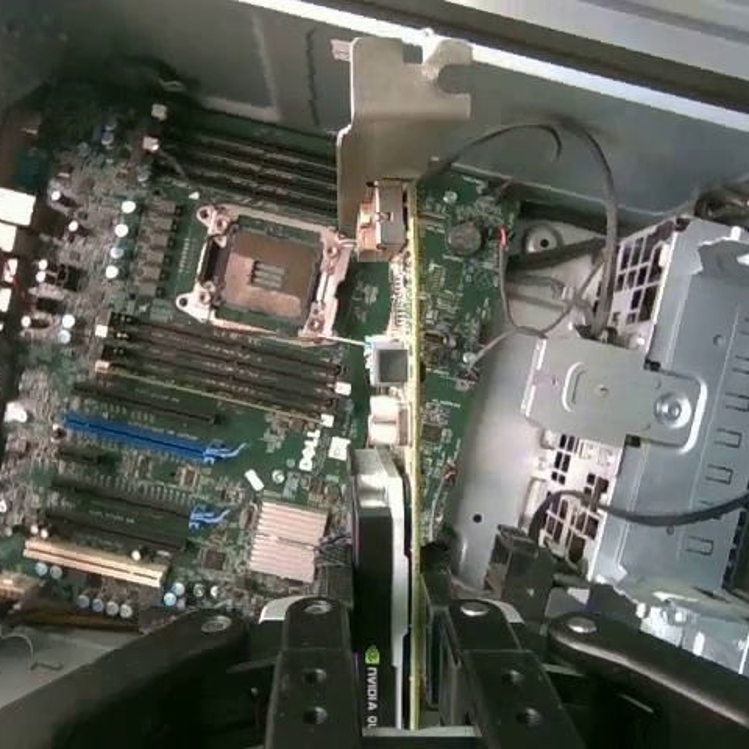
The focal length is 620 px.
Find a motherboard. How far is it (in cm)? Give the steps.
Location: (211, 351)
Edges: (21, 338), (468, 413)
Span in pixels = √((468 - 21)² + (413 - 338)²) = 453 px
True span ≈ 28.6 cm
Distance from the camera = focal length · true span / span in pixels = 620 · 28.6 / 453 = 39.1 cm
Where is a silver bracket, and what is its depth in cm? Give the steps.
Location: (592, 390)
Edges: (529, 377), (695, 414)
Span in pixels = √((695 - 529)² + (414 - 377)²) = 170 px
True span ≈ 8.8 cm
Distance from the camera = focal length · true span / span in pixels = 620 · 8.8 / 170 = 32.1 cm
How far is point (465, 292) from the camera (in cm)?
38.9
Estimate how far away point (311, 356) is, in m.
0.386
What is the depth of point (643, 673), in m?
0.088
